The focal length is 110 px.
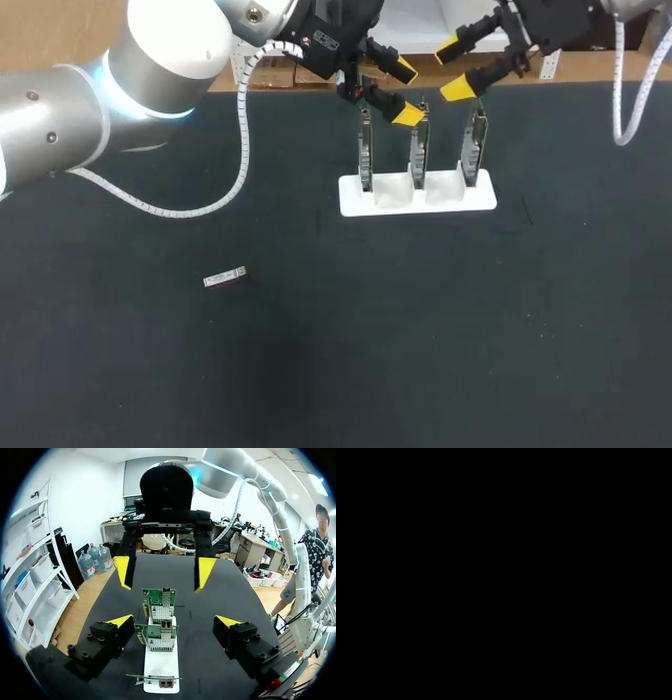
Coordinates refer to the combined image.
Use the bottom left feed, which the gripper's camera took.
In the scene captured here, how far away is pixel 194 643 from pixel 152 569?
0.378 metres

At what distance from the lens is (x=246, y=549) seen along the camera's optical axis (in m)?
1.583

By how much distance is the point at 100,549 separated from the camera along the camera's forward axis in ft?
5.109

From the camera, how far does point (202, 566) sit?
0.414 ft

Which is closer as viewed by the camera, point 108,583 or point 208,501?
point 108,583

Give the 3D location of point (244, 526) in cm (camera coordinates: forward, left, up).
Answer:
(159.4, -132.6, 93.1)

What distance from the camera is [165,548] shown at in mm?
1860

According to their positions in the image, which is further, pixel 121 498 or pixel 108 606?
pixel 121 498

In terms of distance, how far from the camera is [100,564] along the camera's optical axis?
165.9cm

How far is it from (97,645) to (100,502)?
9.824 feet

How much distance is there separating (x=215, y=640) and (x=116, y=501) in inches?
140.35

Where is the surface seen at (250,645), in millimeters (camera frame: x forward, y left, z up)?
(46, -48, -44)

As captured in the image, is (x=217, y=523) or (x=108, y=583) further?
(x=217, y=523)

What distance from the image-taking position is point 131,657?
0.684 feet

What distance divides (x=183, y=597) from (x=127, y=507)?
134.68 inches

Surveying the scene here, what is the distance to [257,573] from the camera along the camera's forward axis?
1567mm

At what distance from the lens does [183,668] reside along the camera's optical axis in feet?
0.642
